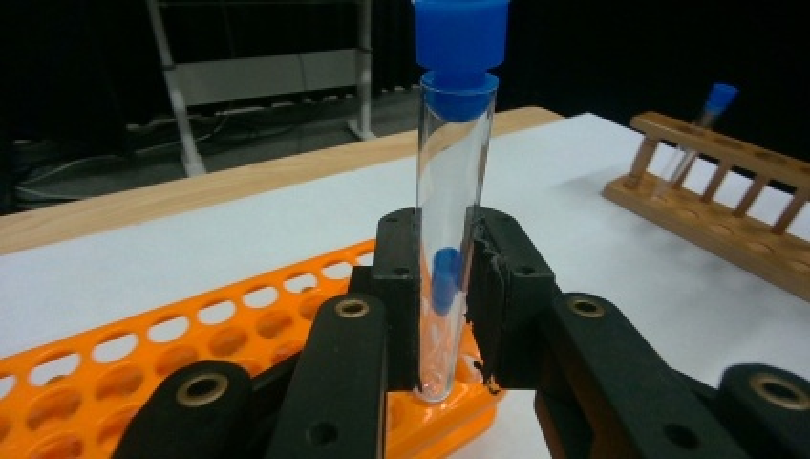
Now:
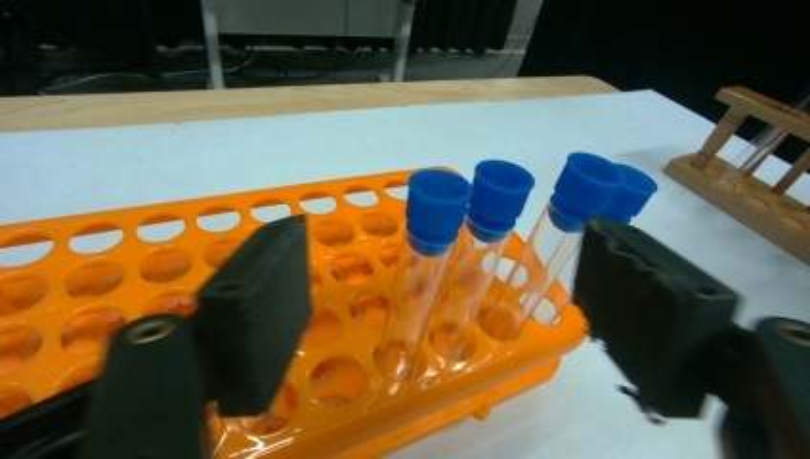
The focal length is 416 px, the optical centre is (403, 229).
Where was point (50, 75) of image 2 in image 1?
[27, 169]
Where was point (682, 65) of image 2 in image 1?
[626, 77]
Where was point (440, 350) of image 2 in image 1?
hidden
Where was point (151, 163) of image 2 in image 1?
[114, 269]
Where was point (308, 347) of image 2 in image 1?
hidden
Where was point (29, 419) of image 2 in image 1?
on the gripper
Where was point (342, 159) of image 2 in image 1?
[296, 235]
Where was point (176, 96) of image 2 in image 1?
[138, 193]
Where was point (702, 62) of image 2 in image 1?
[642, 72]
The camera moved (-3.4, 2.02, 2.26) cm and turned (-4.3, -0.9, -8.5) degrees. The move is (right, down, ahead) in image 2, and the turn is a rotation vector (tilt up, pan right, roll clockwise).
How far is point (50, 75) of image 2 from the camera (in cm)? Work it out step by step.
Same point in image 1: (27, 169)
Lens distortion: small
With the camera's turn undone = (27, 169) rotated by (4.3, 0.9, 8.5) degrees = (47, 83)
Parallax in y = 83 - 75 = 8 px, too small to triangulate
Depth by eye ≈ 147.5 cm
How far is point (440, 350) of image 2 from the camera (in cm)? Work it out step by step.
Same point in image 1: hidden, so can't triangulate
Depth by eye ≈ 15.0 cm
